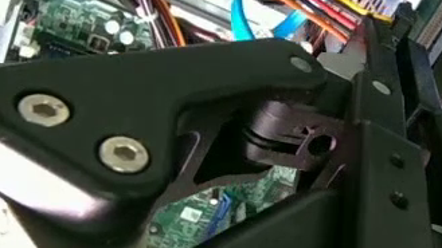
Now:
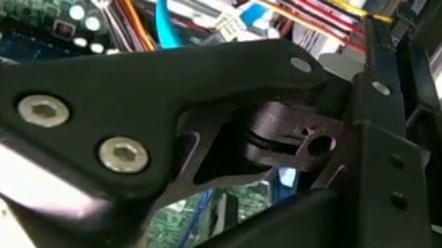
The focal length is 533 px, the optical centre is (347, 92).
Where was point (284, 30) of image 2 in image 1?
[316, 43]
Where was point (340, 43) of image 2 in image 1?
hidden
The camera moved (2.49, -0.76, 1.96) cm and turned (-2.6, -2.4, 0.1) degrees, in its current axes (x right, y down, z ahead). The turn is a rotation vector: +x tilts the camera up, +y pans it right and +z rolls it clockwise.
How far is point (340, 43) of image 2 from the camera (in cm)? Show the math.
Match in image 1: hidden, so can't triangulate
Estimated depth ≈ 17.1 cm
